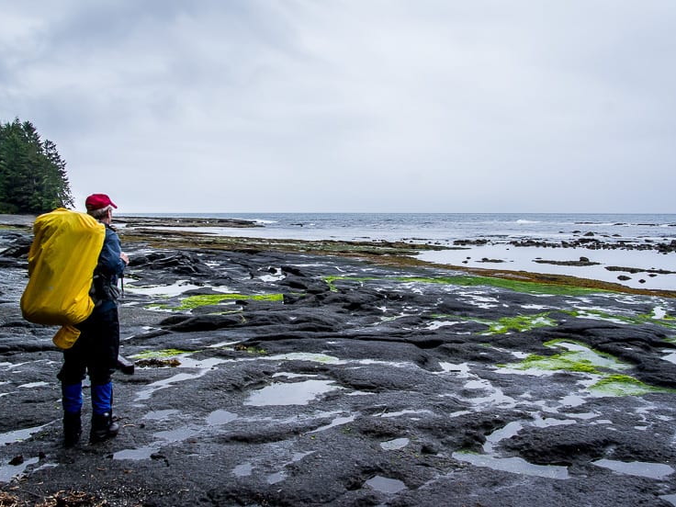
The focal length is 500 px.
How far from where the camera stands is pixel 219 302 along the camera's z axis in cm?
1572

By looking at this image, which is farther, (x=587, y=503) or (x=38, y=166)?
(x=38, y=166)

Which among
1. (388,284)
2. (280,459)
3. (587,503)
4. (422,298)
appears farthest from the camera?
(388,284)

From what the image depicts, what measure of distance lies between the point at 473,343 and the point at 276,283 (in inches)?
434

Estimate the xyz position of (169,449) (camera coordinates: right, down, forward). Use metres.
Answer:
(-1.79, 2.09, 5.39)

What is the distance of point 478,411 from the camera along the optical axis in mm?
6796

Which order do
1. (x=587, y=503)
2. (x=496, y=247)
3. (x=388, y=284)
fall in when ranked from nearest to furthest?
(x=587, y=503)
(x=388, y=284)
(x=496, y=247)

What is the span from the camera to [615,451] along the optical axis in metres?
5.66

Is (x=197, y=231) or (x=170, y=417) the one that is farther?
(x=197, y=231)

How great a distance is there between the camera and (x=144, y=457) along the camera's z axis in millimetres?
5162

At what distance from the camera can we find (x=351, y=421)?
20.9 feet

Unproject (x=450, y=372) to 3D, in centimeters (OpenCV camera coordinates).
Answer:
(202, 214, 892)

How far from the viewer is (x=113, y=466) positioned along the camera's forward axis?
4947mm

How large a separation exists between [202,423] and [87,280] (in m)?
2.29

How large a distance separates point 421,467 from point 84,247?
4.04 meters

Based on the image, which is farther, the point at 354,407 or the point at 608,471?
the point at 354,407

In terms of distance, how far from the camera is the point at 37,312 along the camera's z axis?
15.9ft

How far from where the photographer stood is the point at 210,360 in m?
9.22

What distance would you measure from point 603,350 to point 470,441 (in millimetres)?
6480

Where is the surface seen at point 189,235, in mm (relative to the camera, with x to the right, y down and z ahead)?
(-16597, -1995, 56783)

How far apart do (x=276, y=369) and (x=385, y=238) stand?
57490 mm

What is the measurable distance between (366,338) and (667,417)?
589cm

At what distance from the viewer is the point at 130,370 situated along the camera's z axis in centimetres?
815
